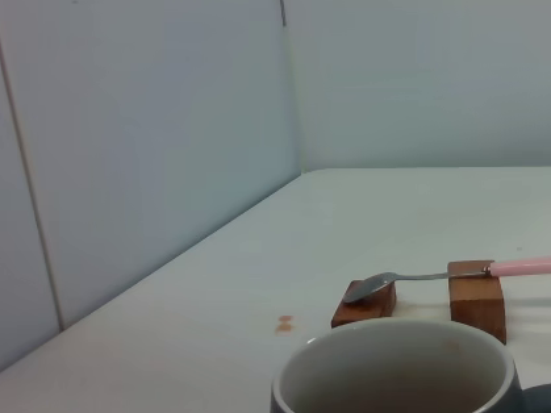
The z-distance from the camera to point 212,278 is 0.65m.
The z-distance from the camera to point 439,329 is 0.27m.
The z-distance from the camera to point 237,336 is 0.54m.
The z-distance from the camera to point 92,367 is 0.53m.
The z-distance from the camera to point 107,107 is 0.64m.
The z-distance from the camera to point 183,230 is 0.73m.
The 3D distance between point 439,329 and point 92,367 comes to 0.31m.
